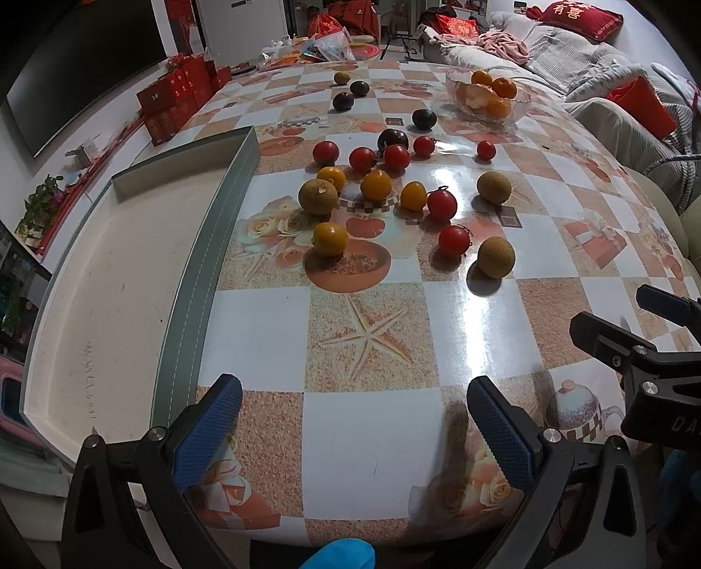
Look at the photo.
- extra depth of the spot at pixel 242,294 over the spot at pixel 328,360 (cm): 2.2
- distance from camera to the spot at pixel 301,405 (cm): 12.0
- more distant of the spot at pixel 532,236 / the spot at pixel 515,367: spot at pixel 532,236
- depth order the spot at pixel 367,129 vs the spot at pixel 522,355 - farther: spot at pixel 367,129
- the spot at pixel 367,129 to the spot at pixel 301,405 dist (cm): 26.7
